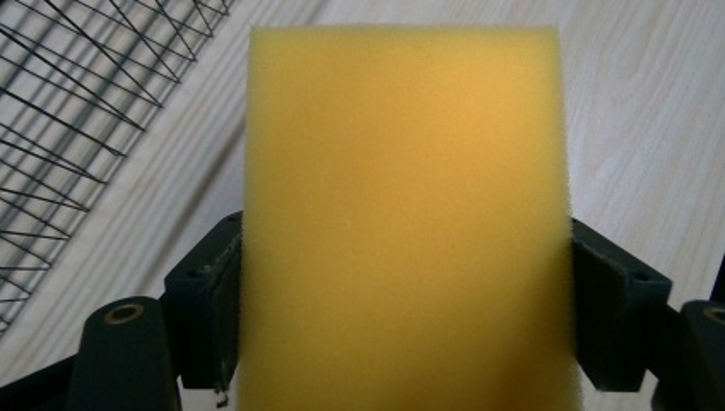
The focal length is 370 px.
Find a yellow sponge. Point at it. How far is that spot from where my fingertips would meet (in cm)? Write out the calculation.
Where the fingertips would meet: at (394, 230), depth ~ 11.4 cm
Yellow sponge: at (406, 303), depth ~ 7.3 cm
Ahead = object depth - fingertip depth = 7.3 - 11.4 = -4.1 cm
Right of the fingertips ~ -0.1 cm
Down from the fingertips ~ 1.2 cm
Distance = sqrt(ahead**2 + right**2 + down**2) = sqrt((-4.1)**2 + (-0.1)**2 + 1.2**2) = 4.3 cm
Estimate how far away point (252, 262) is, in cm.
7.5
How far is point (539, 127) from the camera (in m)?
0.07
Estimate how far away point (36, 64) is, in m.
0.17
